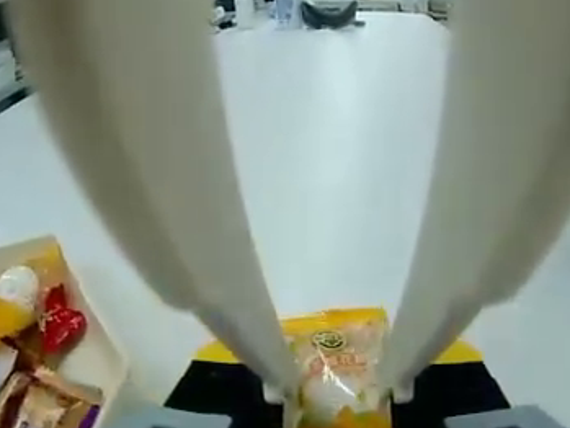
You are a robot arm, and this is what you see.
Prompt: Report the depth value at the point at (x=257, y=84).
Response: The point at (x=257, y=84) appears at a camera distance of 468 mm.

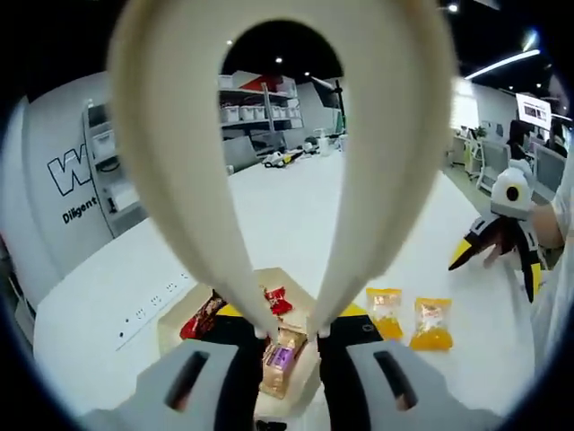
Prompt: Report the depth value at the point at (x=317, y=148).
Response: The point at (x=317, y=148) appears at a camera distance of 1351 mm.

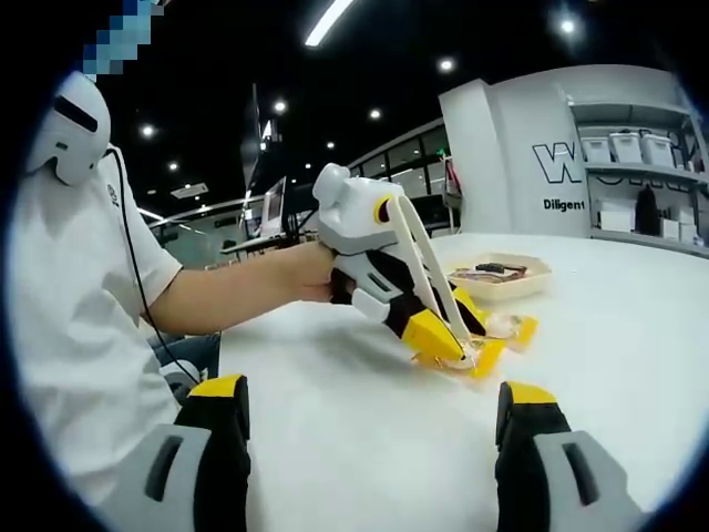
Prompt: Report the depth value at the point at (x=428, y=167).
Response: The point at (x=428, y=167) appears at a camera distance of 3524 mm.

